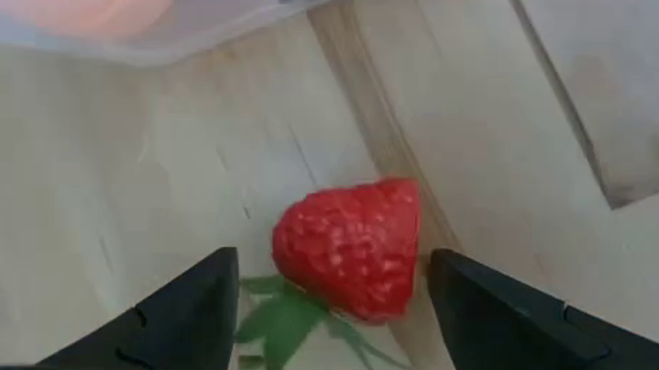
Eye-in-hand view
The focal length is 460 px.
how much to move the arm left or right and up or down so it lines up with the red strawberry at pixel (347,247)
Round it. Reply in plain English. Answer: Needs 0 centimetres to the left and 1 centimetre up to point at the red strawberry at pixel (347,247).
